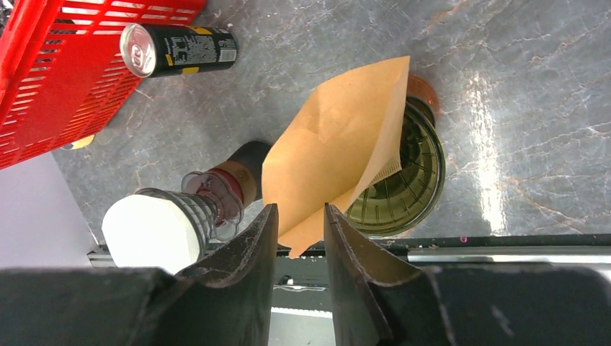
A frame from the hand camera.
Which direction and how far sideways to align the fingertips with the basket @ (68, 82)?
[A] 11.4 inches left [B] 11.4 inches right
A
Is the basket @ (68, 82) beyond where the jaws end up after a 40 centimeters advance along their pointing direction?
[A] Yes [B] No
B
